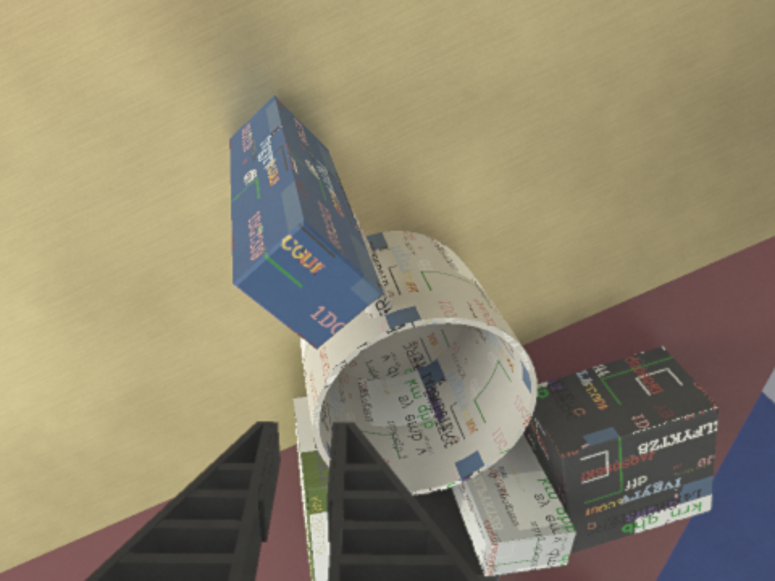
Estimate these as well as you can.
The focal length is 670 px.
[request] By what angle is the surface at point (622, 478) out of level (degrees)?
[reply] 0 degrees
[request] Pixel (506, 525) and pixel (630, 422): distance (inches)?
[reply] 3 in
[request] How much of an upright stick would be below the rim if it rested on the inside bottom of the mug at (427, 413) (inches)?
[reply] 3 in
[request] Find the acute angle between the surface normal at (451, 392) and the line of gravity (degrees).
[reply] 88 degrees
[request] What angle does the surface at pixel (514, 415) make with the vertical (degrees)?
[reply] 0 degrees
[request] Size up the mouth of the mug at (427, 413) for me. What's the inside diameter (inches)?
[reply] 3 in
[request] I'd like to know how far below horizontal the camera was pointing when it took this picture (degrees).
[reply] 56 degrees
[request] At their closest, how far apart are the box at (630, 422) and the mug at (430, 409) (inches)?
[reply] 2 in
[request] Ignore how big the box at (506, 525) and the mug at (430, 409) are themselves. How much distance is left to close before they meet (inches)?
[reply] 2 in
